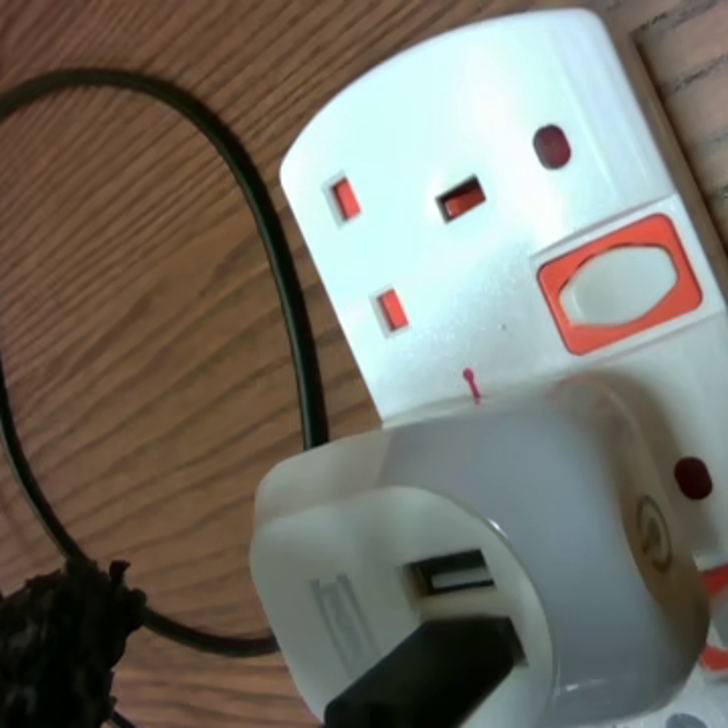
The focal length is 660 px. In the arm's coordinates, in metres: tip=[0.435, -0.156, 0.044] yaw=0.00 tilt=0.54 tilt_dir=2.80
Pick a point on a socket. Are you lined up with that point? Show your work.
Socket: pixel (512, 140)
Spot straight below the gripper: (442, 602)
Gap right in the picture ≈ -0.002 m
Gap up in the picture ≈ 0.066 m
Picture right, in the arm's axes = (cos(yaw), sin(yaw)) = (cos(0.00), sin(0.00)) = (1.000, 0.000)
Picture up, in the arm's axes = (-sin(yaw), cos(yaw)) = (0.000, 1.000)
Move = gap right * picture right + gap up * picture up = -0.002 * (1.000, 0.000) + 0.066 * (0.000, 1.000) = (-0.002, 0.066) m
New position = tip + move = (0.435, -0.156) + (-0.002, 0.066) = (0.433, -0.090) m
Length of the move = sqrt((-0.002)^2 + 0.066^2) = 0.066 m
Lined up (within 0.02 m)? 0.066 >= 0.02, so no
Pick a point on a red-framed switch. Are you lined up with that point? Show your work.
Red-framed switch: pixel (619, 288)
Spot straight below the gripper: (442, 602)
Gap right in the picture ≈ 0.016 m
Gap up in the picture ≈ 0.044 m
Picture right, in the arm's axes = (cos(yaw), sin(yaw)) = (cos(0.00), sin(0.00)) = (1.000, 0.000)
Picture up, in the arm's axes = (-sin(yaw), cos(yaw)) = (0.000, 1.000)
Move = gap right * picture right + gap up * picture up = 0.016 * (1.000, 0.000) + 0.044 * (0.000, 1.000) = (0.016, 0.044) m
New position = tip + move = (0.435, -0.156) + (0.016, 0.044) = (0.451, -0.112) m
Length of the move = sqrt(0.016^2 + 0.044^2) = 0.047 m
Lined up (within 0.02 m)? 0.047 >= 0.02, so no
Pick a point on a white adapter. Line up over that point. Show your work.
White adapter: pixel (488, 547)
Spot straight below the gripper: (442, 602)
Gap right in the picture ≈ 0.011 m
Gap up in the picture ≈ 0.017 m
Picture right, in the arm's axes = (cos(yaw), sin(yaw)) = (cos(0.00), sin(0.00)) = (1.000, 0.000)
Picture up, in the arm's axes = (-sin(yaw), cos(yaw)) = (0.000, 1.000)
Move = gap right * picture right + gap up * picture up = 0.011 * (1.000, 0.000) + 0.017 * (0.000, 1.000) = (0.011, 0.017) m
New position = tip + move = (0.435, -0.156) + (0.011, 0.017) = (0.446, -0.139) m
Length of the move = sqrt(0.011^2 + 0.017^2) = 0.02025 m
Already lined up (within 0.02 m)? 0.02025 >= 0.02, so no
